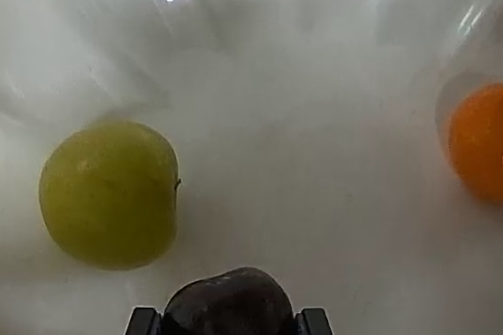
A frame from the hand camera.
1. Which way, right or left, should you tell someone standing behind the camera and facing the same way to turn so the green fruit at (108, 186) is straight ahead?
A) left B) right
A)
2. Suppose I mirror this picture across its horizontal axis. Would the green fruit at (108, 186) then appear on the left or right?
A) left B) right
A)
